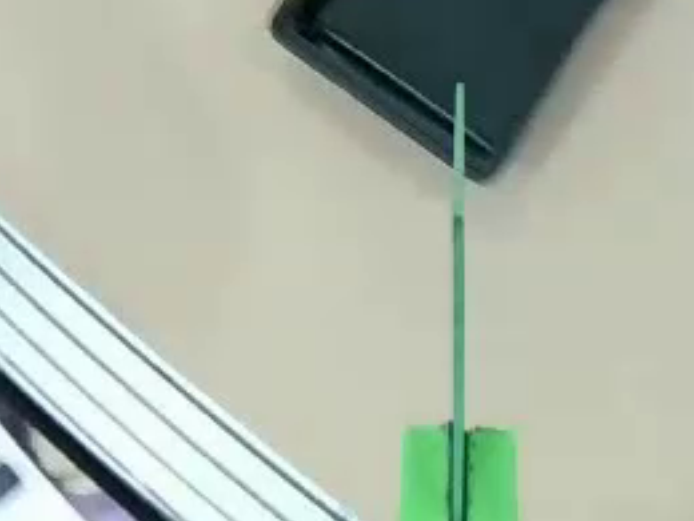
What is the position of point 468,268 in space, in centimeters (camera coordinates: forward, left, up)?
(48.0, -6.1, -0.4)

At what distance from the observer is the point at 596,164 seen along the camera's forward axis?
1.480ft

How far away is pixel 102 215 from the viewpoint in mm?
556

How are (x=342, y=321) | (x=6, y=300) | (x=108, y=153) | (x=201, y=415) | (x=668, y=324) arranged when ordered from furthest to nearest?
(x=6, y=300) > (x=201, y=415) > (x=108, y=153) > (x=342, y=321) > (x=668, y=324)

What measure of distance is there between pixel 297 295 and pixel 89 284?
0.452 ft

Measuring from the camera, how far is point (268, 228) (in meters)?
0.52

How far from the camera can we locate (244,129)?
51.6 centimetres

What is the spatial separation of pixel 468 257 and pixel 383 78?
0.10 meters

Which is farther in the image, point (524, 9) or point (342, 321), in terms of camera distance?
point (342, 321)

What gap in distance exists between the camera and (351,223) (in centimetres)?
50.0

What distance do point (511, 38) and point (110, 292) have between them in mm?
276

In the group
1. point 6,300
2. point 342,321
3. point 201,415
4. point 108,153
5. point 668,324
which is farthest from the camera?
point 6,300

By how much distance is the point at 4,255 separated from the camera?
0.76 meters

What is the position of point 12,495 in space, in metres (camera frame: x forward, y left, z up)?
(0.717, 0.269, -0.187)

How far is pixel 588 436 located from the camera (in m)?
0.47

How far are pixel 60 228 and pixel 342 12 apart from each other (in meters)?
0.22

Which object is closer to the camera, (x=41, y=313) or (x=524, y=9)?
(x=524, y=9)

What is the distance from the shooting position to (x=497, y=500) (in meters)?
0.13

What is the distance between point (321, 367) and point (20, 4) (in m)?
0.29

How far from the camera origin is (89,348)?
0.74 m

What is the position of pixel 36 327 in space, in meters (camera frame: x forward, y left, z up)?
(0.758, 0.256, -0.056)

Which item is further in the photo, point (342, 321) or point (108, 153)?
point (108, 153)

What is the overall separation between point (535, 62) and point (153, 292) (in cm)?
25.3
